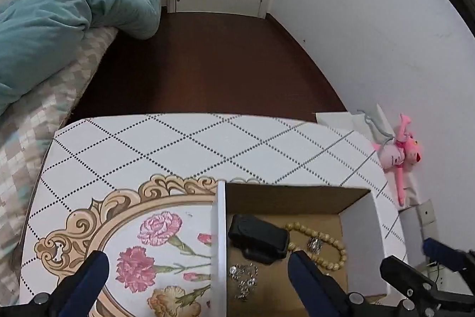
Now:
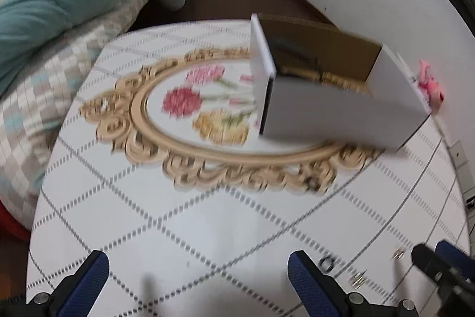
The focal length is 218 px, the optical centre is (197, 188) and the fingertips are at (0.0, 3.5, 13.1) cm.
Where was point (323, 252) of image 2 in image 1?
out of view
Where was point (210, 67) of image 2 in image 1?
[166, 216]
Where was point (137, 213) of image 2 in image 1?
out of view
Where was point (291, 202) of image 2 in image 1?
out of view
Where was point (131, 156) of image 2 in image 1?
out of view
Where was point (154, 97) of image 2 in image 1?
[109, 252]
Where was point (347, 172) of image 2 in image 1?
out of view
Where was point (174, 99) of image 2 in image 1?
[128, 265]
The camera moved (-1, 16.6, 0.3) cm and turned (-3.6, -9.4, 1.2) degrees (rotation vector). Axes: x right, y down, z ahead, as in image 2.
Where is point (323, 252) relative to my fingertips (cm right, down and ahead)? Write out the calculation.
In image 1: out of view, so can't triangulate
Depth by eye ≈ 14.6 cm
Right of the camera ≈ 9.9 cm
Down from the camera ≈ 5.0 cm
Offset = (right, down, depth) - fingertips = (9.9, 5.0, 14.6) - (0.0, 3.5, 13.1) = (9.9, 1.5, 1.5) cm
Between the fingers? no
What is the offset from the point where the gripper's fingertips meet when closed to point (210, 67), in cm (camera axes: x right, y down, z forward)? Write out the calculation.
In image 1: (166, 216)
Lens distortion: too large to triangulate
Depth by eye ≈ 24.1 cm
Right of the camera ≈ 1.7 cm
Down from the camera ≈ -15.0 cm
Offset = (right, down, depth) - fingertips = (1.7, -15.0, 24.1) - (0.0, 3.5, 13.1) = (1.7, -18.5, 11.0) cm
Between the fingers? no
